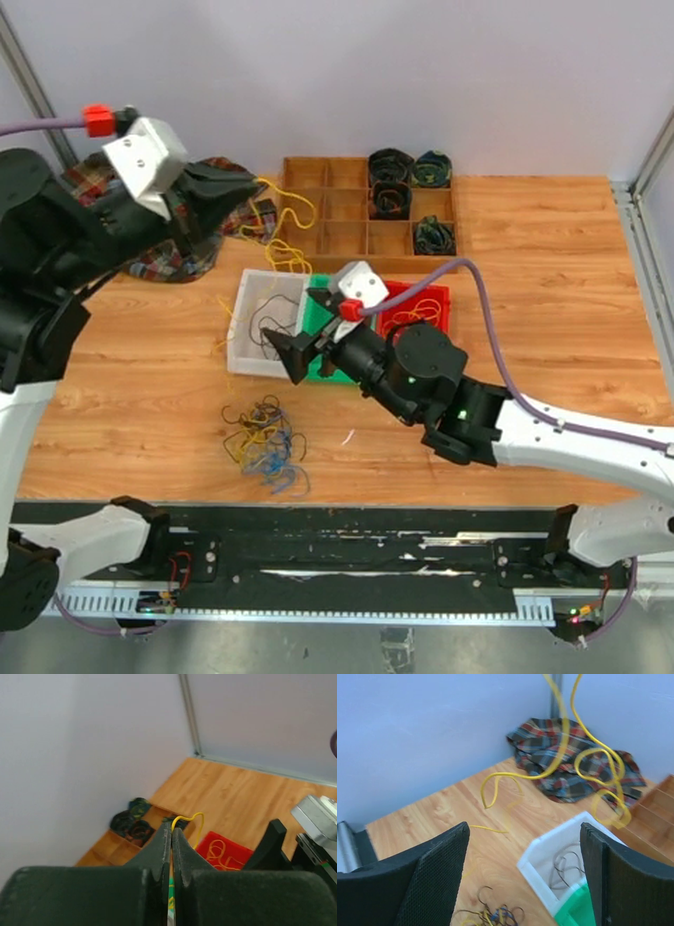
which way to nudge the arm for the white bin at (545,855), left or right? right
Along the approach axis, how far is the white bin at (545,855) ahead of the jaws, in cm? 13.8 cm
